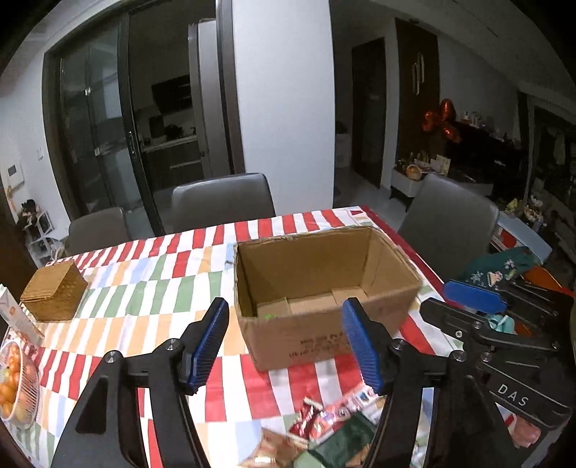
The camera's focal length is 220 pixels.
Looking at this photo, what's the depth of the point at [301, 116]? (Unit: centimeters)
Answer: about 118.3 centimeters
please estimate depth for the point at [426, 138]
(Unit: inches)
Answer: about 80.0 inches
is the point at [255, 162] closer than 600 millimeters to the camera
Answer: no
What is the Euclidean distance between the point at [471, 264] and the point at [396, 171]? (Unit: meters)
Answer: about 2.008 meters
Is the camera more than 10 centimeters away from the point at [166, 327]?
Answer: yes
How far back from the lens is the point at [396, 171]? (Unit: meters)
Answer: about 2.198 meters
